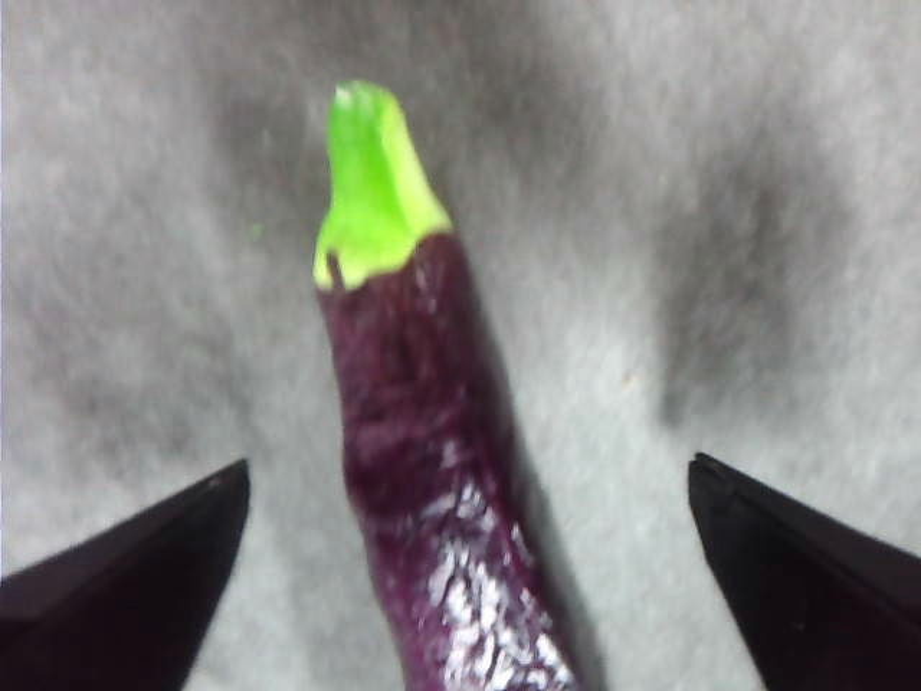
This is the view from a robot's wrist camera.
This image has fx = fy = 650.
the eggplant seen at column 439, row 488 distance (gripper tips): 1.2 cm
